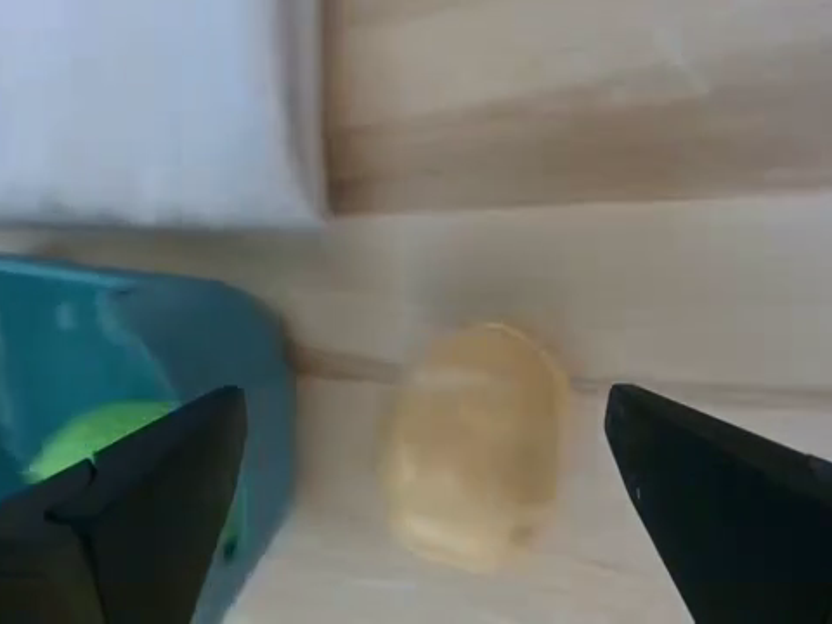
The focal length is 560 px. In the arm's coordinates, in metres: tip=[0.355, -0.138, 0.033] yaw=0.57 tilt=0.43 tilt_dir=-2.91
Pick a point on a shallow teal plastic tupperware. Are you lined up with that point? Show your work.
Shallow teal plastic tupperware: pixel (16, 344)
Spot straight below the gripper: (458, 387)
Offset right in the image: about -0.184 m
Offset up in the image: about -0.013 m (as if seen from straight overhead; perspective puts the point's pixel above the landing spot)
Image right, in the arm's axes = (cos(yaw), sin(yaw)) = (cos(0.57), sin(0.57)) = (0.842, 0.540)
Image up, in the arm's axes = (-sin(yaw), cos(yaw)) = (-0.540, 0.842)
Move = offset right * image right + offset up * image up = -0.184 * (0.842, 0.540) + (-0.013) * (-0.540, 0.842) = (-0.148, -0.110) m
Target = tip + move = (0.355, -0.138) + (-0.148, -0.110) = (0.207, -0.248) m
Distance to move = sqrt((-0.148)^2 + (-0.110)^2) = 0.184 m
Lined up (within 0.02 m)? 0.184 >= 0.02, so no
